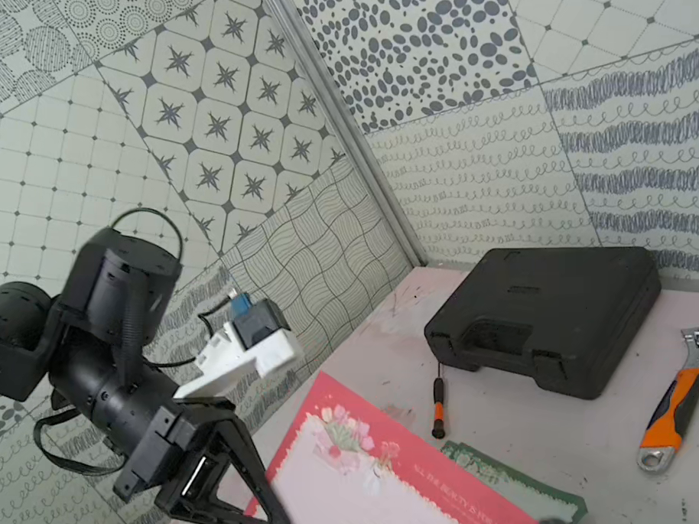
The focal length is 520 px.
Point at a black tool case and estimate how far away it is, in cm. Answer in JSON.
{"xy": [546, 312], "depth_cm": 60.1}
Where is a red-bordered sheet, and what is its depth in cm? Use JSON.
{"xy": [357, 439], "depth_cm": 34.2}
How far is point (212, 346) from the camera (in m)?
0.362
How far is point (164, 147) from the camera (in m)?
0.817
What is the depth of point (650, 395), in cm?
51.8
